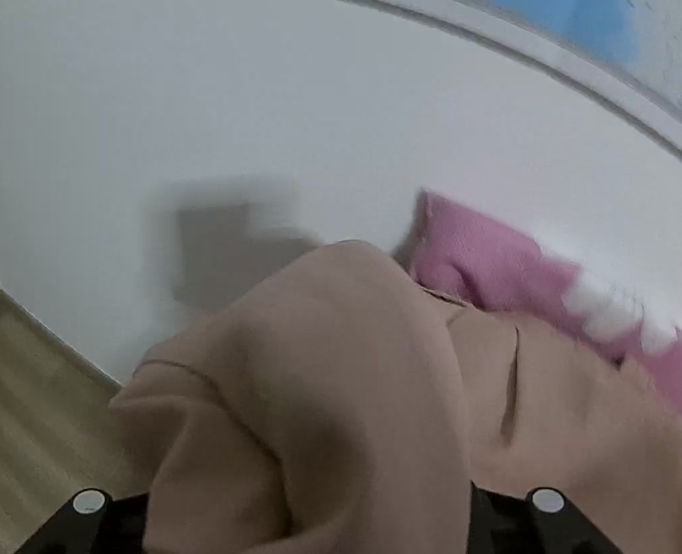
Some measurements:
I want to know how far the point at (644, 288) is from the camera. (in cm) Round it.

23 cm

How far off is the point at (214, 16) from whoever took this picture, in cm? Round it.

23 cm

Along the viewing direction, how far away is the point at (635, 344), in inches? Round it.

9 in

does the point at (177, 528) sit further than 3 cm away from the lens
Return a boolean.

true

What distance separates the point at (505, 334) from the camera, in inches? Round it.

9 in

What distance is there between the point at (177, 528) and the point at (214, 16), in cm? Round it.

28 cm

